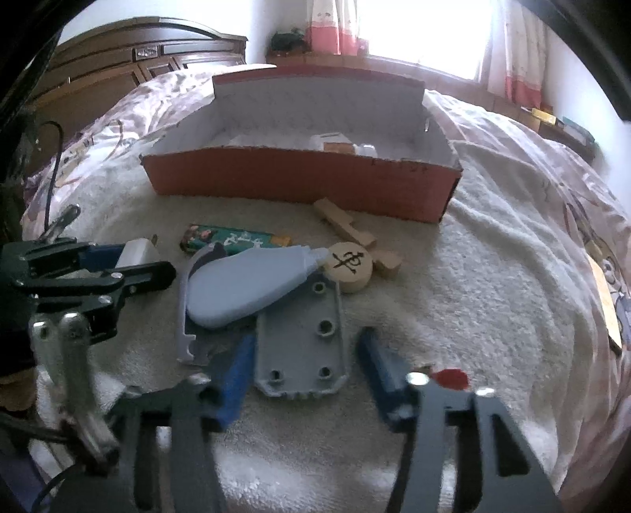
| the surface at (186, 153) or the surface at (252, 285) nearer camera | surface at (252, 285) |
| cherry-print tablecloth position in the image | No cherry-print tablecloth visible. |
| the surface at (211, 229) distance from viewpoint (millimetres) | 160 |
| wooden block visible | Yes. |
